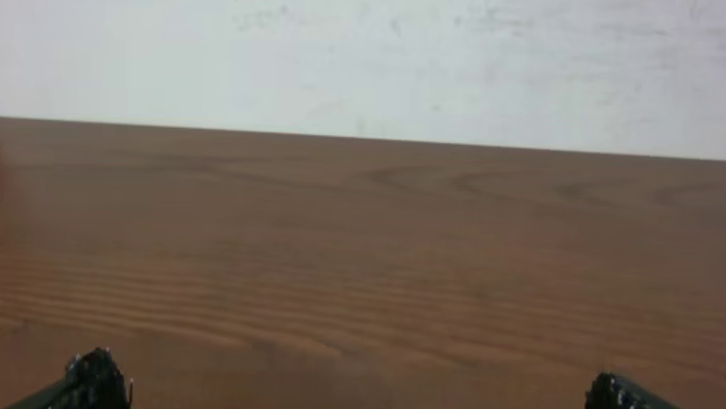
distance camera to the point at column 72, row 139:
597 mm
which farther the point at column 474, row 190 vs the point at column 314, row 349:
the point at column 474, row 190
front-most of the point at column 355, row 14, the point at column 484, row 215:
the point at column 484, row 215
deeper object, the point at column 725, row 328 vs the point at column 642, row 206:
the point at column 642, row 206
